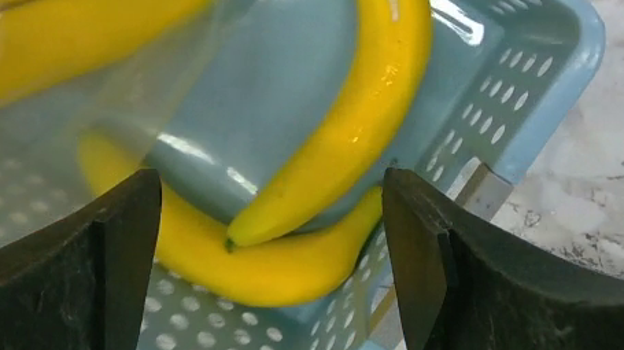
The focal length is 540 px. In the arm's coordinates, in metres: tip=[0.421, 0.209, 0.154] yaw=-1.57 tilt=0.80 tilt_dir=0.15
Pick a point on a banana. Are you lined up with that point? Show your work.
Banana: at (291, 271)
Spot straight below the gripper: (310, 132)
Error right in the picture ≈ -0.009 m
Error up in the picture ≈ -0.067 m
Picture right, in the arm's axes = (cos(yaw), sin(yaw)) = (cos(-1.57), sin(-1.57)) = (0.001, -1.000)
Picture up, in the arm's axes = (-sin(yaw), cos(yaw)) = (1.000, 0.001)
Move = error right · picture right + error up · picture up = -0.009 · (0.001, -1.000) + (-0.067) · (1.000, 0.001) = (-0.067, 0.009) m
Target = tip + move = (0.421, 0.209) + (-0.067, 0.009) = (0.354, 0.218) m
Length of the move = √((-0.067)² + 0.009²) = 0.068 m
Lined up (within 0.02 m)? 0.068 ≥ 0.02, so no
